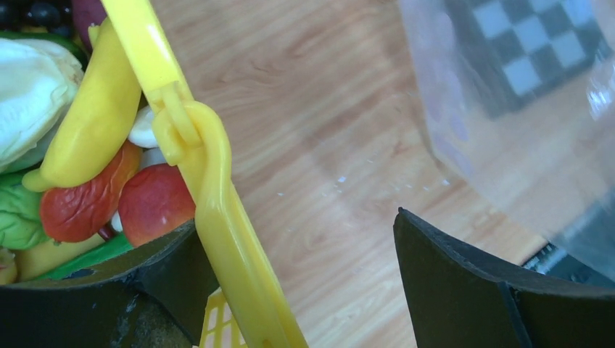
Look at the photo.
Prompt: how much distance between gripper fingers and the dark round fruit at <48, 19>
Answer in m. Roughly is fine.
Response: 0.32

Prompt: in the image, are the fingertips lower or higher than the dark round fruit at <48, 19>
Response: lower

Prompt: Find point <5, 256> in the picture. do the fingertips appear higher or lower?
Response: higher

